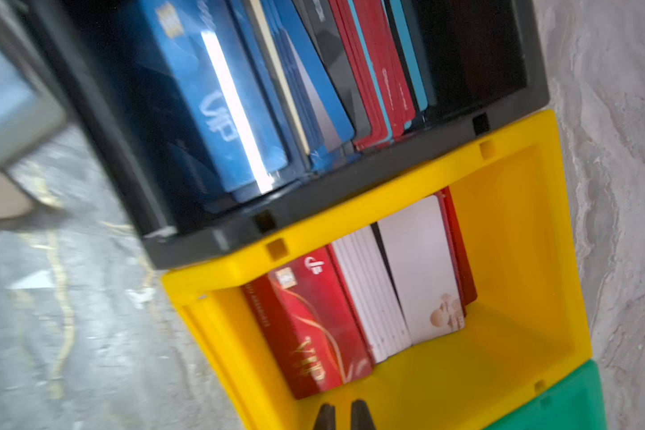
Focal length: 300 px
1. If the image were mirrored left to right before planning, on which side, left or right, would the black bin at x=209, y=240 appear?
right
2. With the picture turned half a revolution, where would the gripper lie relative to the blue VIP card at x=220, y=110, right or left?
left
3. Of the two sideways gaps around the yellow bin at x=512, y=263, is the gap to the left border the smaller one?
no
